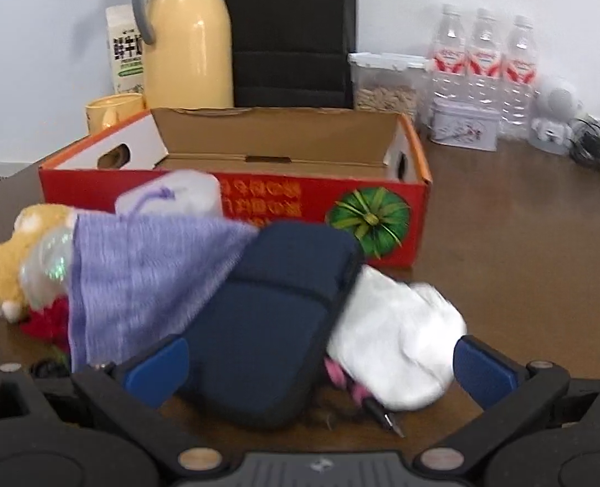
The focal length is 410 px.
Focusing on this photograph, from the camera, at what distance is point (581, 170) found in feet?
1.726

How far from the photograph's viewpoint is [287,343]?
187 mm

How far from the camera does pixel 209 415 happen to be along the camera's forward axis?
19.5 cm

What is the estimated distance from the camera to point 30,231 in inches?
9.96

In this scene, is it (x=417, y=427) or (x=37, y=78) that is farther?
(x=37, y=78)

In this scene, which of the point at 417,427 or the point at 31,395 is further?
the point at 417,427

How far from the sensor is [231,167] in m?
0.490

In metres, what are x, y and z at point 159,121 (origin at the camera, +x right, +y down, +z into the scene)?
(-0.186, -0.159, 0.503)

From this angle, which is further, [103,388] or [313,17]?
[313,17]

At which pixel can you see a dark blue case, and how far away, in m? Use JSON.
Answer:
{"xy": [273, 329], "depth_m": 0.193}

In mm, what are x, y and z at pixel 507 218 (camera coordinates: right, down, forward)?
(208, -25, 378)

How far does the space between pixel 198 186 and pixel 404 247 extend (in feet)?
0.495

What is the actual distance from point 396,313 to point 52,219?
0.247 meters

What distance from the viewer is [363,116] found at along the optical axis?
0.464 m

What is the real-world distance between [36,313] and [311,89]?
539mm

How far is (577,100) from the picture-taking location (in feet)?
1.802

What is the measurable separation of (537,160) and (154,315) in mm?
586

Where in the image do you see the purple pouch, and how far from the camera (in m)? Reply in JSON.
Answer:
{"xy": [145, 279], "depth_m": 0.194}

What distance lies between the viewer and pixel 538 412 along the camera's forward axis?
0.066 meters

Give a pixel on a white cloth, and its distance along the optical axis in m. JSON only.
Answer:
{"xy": [400, 340], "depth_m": 0.197}
